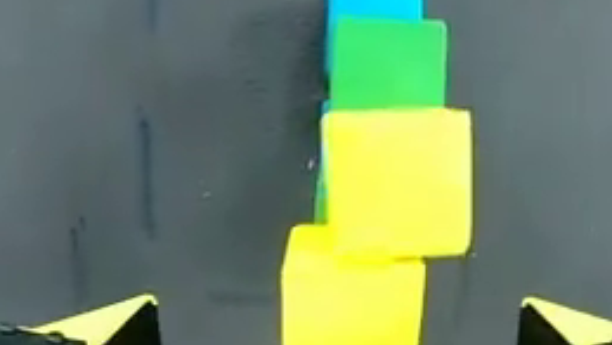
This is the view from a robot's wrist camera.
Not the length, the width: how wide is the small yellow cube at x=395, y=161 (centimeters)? 3.0
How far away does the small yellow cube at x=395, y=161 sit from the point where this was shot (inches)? 4.0
